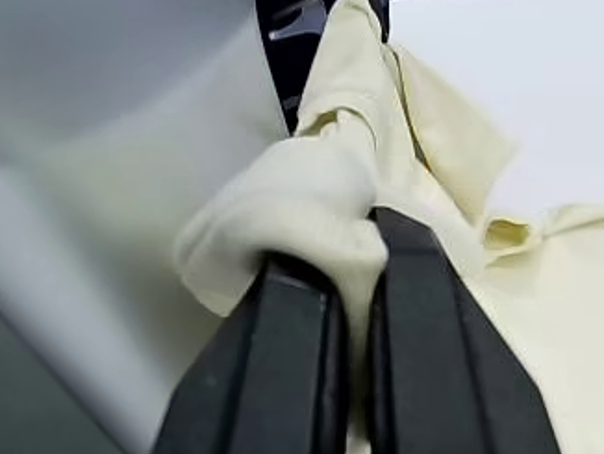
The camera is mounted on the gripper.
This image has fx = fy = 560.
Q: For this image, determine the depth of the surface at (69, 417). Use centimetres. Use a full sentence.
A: The surface at (69, 417) appears at a camera distance of 12.7 centimetres.
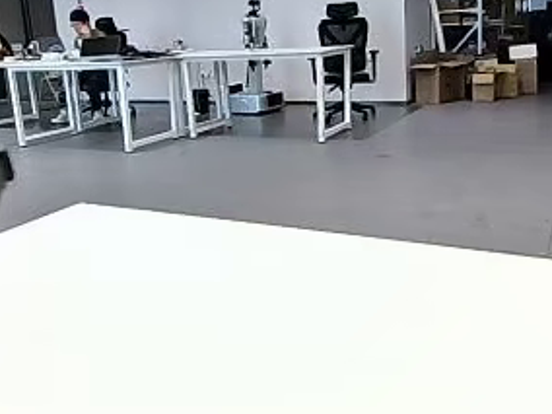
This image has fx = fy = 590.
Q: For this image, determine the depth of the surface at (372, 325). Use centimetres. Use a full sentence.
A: The surface at (372, 325) appears at a camera distance of 42.5 centimetres.
